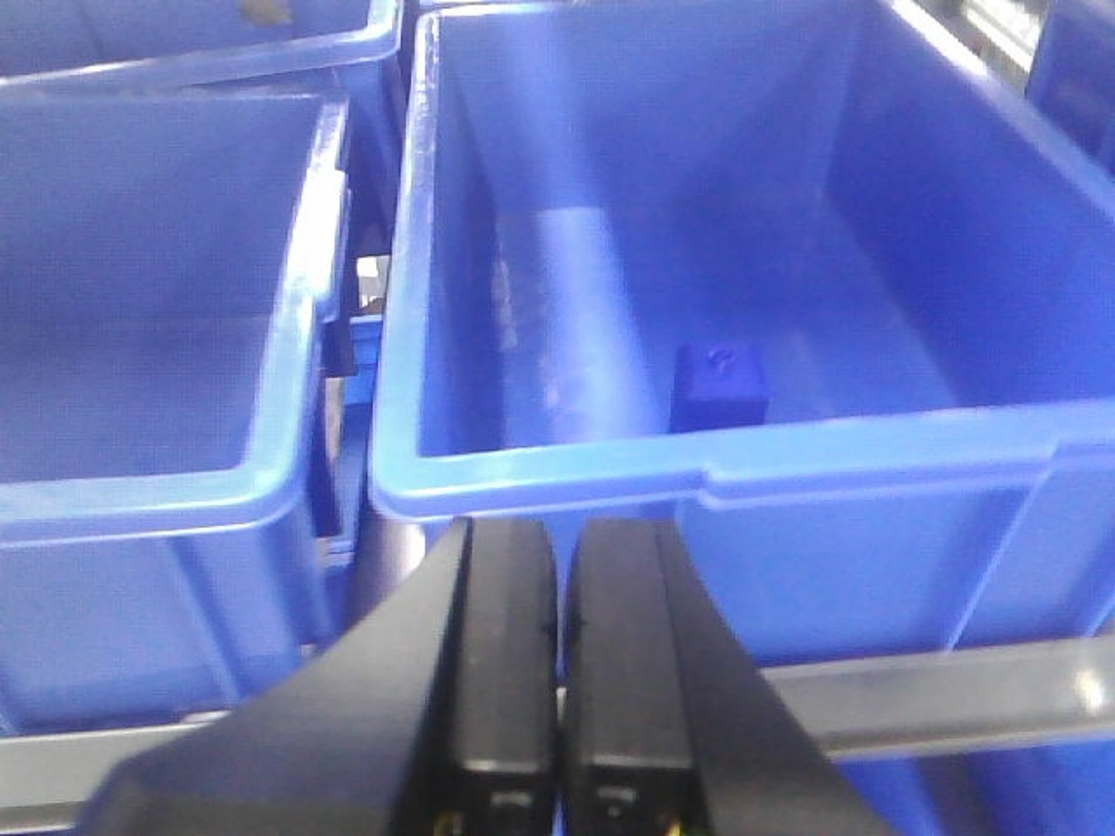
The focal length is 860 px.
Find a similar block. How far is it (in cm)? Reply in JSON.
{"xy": [718, 382], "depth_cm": 46.3}
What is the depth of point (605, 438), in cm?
53.8
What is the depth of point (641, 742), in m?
0.074
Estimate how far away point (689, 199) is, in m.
0.740
